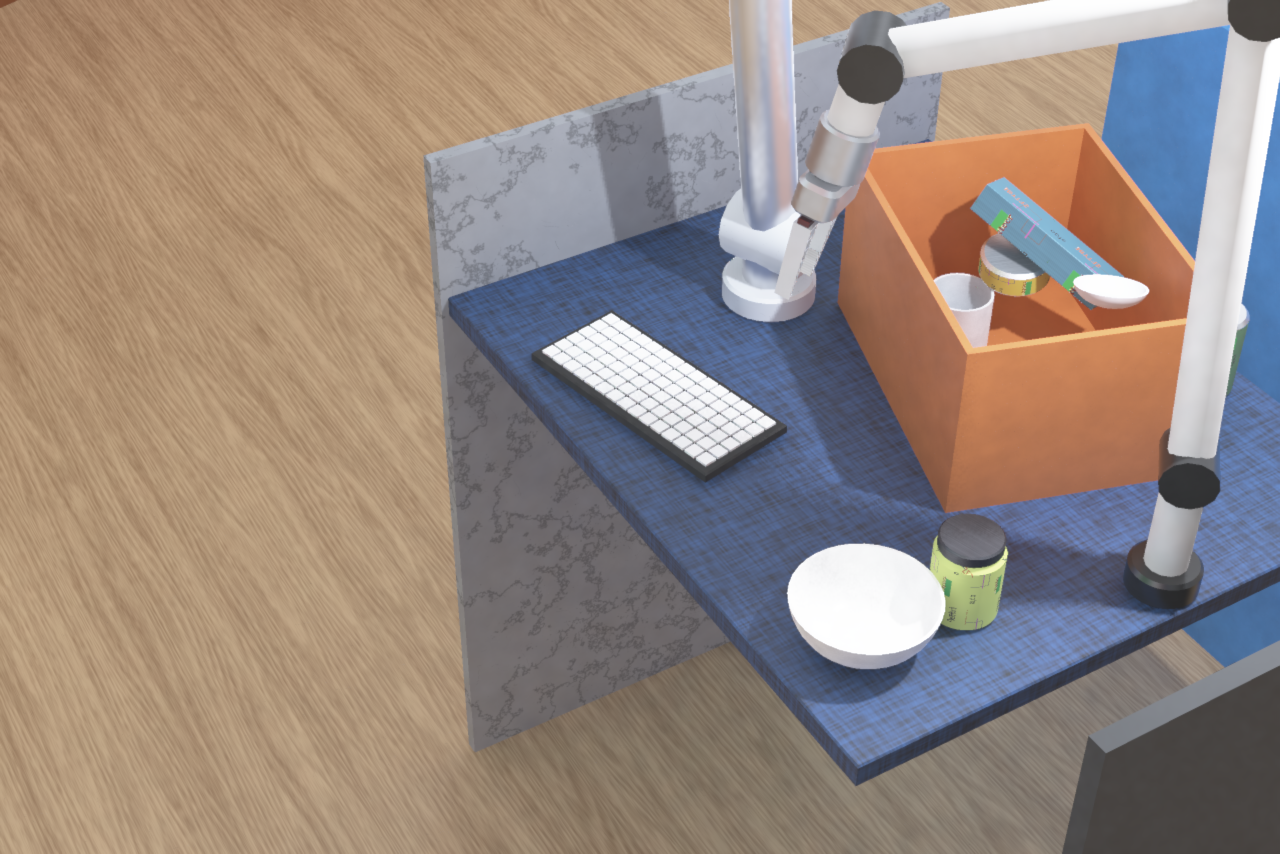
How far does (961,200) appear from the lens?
238.5 cm

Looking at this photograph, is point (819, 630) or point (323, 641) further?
point (323, 641)

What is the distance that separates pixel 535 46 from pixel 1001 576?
2.97 meters

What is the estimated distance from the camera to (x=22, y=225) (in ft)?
13.45

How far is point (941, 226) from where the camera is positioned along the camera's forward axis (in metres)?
2.40

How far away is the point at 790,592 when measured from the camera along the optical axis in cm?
197.6

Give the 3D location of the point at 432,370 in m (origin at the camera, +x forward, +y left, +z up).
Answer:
(3.729, 0.394, 0.107)

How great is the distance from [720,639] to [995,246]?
1.05 m

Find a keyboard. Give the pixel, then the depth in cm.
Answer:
(659, 395), 228.5 cm

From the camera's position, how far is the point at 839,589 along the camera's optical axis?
2.04m

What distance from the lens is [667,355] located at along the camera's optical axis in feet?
7.69

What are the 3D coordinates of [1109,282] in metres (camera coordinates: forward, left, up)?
(2.234, -0.534, 0.164)

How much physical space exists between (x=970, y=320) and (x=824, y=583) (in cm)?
44.1

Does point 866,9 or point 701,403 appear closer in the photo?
point 701,403

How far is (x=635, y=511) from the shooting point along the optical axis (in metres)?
2.16

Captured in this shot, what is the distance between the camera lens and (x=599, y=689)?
3.08 m

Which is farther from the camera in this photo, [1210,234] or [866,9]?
[866,9]

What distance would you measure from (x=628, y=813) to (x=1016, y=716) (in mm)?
635
